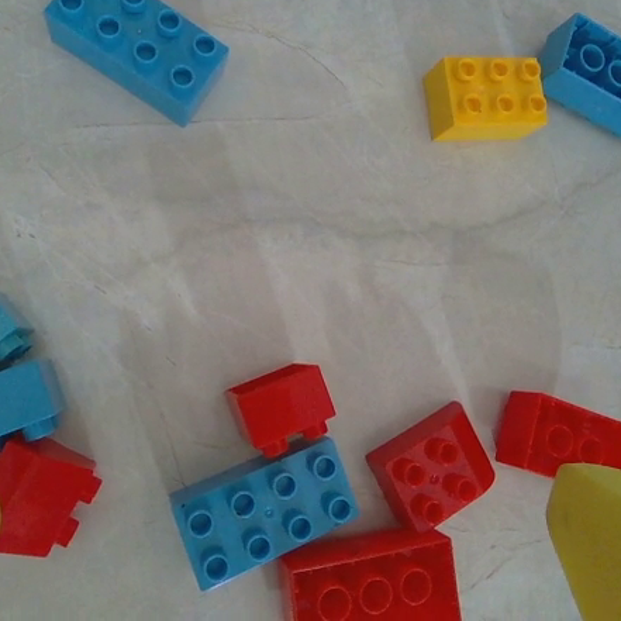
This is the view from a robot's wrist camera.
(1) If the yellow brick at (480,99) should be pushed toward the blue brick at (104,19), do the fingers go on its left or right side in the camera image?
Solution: right
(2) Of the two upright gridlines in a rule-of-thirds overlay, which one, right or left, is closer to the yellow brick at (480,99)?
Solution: right
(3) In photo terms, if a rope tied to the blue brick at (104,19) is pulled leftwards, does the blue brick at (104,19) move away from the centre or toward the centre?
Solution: away from the centre
